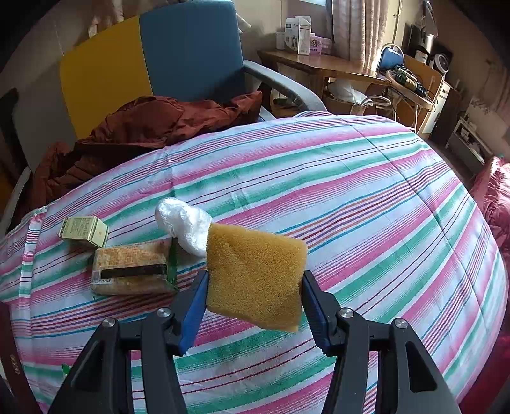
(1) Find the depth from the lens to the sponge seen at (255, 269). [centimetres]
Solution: Approx. 11 centimetres.
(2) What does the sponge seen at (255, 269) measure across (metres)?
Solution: Approx. 0.05 metres.
